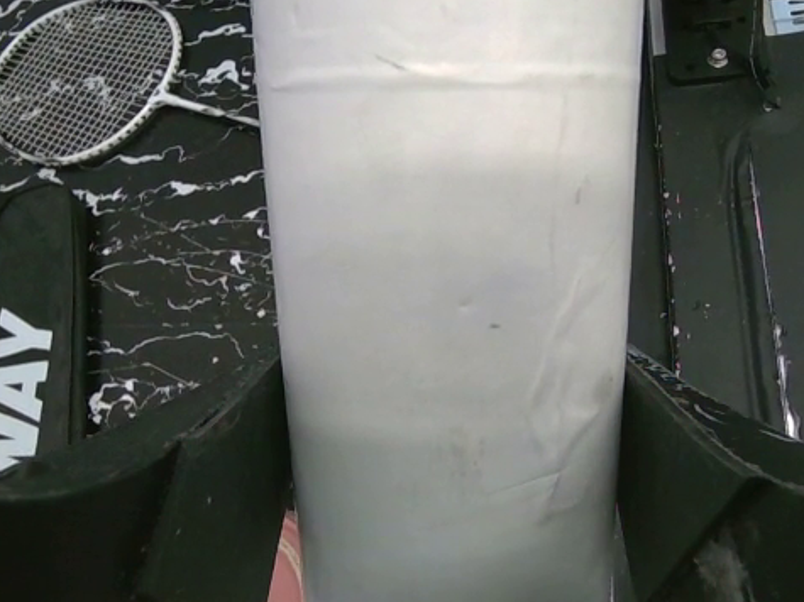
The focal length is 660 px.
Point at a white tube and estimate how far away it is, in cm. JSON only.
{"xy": [449, 4], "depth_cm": 8.5}
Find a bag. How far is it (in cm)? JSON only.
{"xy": [9, 401], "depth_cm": 51.9}
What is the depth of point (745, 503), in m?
0.079
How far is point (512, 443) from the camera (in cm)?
9.9
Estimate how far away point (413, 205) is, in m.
0.091
